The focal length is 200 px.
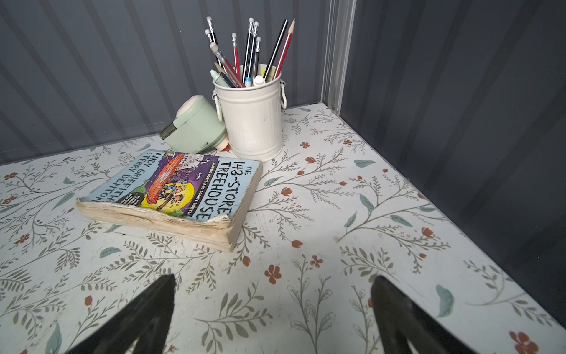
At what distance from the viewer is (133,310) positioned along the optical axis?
0.071 meters

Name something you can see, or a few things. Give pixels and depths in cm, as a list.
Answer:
- paperback book (172, 189): 25.2 cm
- pencil pot (251, 123): 28.5 cm

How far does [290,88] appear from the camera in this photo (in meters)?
0.472

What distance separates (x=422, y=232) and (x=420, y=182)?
0.389ft

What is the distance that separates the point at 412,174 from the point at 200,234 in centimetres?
32.9

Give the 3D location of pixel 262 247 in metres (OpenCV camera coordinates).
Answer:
(-0.013, 0.077, 0.221)

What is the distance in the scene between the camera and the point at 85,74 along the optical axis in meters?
0.363

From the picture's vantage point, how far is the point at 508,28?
192 millimetres

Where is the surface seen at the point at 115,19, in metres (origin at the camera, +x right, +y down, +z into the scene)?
(-0.267, -0.242, 0.334)

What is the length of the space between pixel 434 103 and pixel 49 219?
0.542 m

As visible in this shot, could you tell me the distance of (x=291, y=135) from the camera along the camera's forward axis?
0.379 metres

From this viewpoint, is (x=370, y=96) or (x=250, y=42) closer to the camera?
(x=250, y=42)

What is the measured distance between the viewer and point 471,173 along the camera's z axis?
0.242 meters

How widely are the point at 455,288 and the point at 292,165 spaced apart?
221 millimetres

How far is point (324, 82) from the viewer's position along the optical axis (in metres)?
0.485

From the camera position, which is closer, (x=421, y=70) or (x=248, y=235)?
(x=248, y=235)

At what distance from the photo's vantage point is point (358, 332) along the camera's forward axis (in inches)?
6.44
